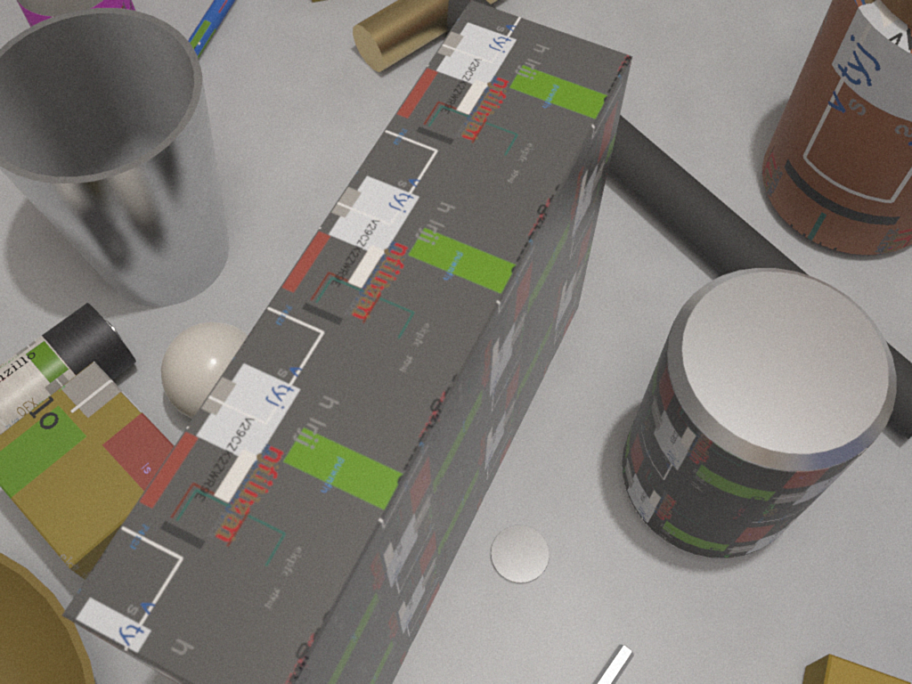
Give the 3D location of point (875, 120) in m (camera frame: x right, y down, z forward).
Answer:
(0.167, -0.088, 0.386)

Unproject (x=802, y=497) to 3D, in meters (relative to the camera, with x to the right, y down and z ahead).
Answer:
(0.117, 0.052, 0.328)

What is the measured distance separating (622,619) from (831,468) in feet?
0.390

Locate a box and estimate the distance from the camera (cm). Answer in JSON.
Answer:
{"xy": [81, 465], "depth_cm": 36.2}

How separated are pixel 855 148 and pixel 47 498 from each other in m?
0.347

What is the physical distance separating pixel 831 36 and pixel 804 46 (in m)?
0.146

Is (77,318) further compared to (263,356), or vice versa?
(77,318)

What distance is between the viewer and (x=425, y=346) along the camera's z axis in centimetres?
25.9

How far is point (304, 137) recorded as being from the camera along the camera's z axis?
0.497 metres

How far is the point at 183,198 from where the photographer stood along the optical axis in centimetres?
38.7

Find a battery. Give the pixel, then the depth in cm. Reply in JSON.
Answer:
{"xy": [59, 362], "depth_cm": 40.3}

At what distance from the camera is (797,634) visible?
38.1cm

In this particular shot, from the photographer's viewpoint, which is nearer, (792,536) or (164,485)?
(164,485)

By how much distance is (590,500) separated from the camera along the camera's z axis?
407 mm

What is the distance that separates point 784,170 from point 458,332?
0.254 metres

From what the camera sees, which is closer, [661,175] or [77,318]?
[77,318]

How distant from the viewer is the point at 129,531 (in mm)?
236

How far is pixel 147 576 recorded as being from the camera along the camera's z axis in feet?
0.757

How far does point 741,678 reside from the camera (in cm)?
37.4
